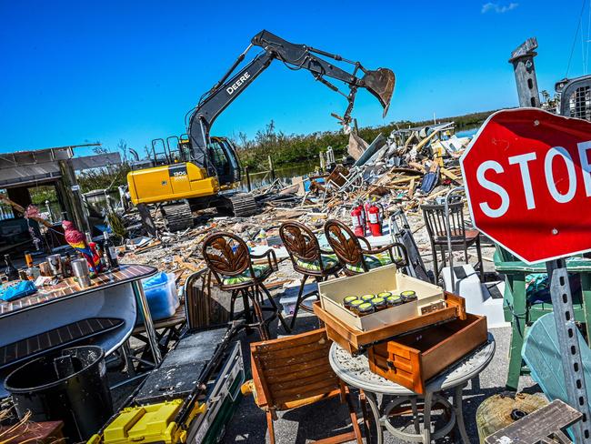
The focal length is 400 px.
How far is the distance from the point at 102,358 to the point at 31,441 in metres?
1.03

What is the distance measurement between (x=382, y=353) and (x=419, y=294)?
0.61 meters

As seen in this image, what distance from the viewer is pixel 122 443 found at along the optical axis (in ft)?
7.73

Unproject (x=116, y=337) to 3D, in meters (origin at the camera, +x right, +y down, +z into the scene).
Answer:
(-1.87, 1.21, 4.18)

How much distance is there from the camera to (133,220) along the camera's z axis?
56.9 ft

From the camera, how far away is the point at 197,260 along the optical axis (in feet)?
31.8

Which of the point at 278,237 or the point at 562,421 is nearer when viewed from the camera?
the point at 562,421

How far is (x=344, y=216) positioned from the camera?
40.1ft

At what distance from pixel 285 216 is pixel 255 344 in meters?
10.9

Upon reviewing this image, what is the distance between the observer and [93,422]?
2973 mm

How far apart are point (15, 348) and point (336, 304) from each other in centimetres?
354

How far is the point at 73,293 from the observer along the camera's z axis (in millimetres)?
3844

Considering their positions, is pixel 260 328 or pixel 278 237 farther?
pixel 278 237

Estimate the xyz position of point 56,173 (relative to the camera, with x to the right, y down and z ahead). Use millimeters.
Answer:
(-8223, -1676, 13727)

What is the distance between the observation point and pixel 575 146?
48.0 inches

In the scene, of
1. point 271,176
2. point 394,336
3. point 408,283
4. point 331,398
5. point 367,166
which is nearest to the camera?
point 394,336

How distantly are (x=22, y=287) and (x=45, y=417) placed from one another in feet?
5.77

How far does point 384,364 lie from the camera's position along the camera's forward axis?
2.21m

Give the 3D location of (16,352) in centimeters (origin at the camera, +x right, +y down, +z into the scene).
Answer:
(-275, 129, 393)

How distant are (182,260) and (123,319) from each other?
545 cm

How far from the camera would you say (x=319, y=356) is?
8.80ft

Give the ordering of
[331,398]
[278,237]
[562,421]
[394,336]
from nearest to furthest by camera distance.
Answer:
[562,421], [394,336], [331,398], [278,237]

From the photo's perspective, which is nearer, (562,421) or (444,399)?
(562,421)
